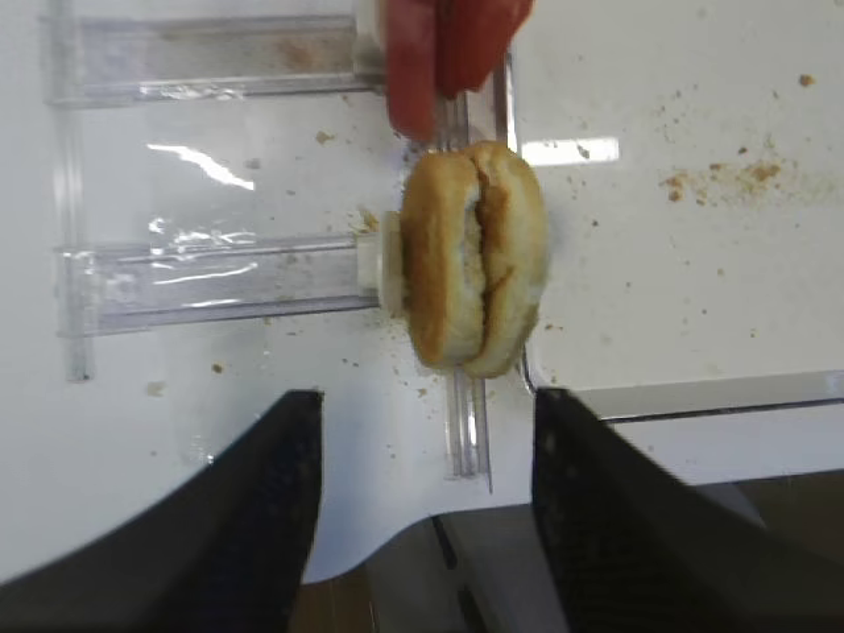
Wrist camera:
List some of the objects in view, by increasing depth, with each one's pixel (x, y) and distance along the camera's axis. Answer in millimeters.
bread bun: [512, 216]; 210 mm
bread bun: [441, 232]; 221 mm
red object: [410, 24]; 233 mm
red object: [474, 36]; 241 mm
white tray: [691, 178]; 310 mm

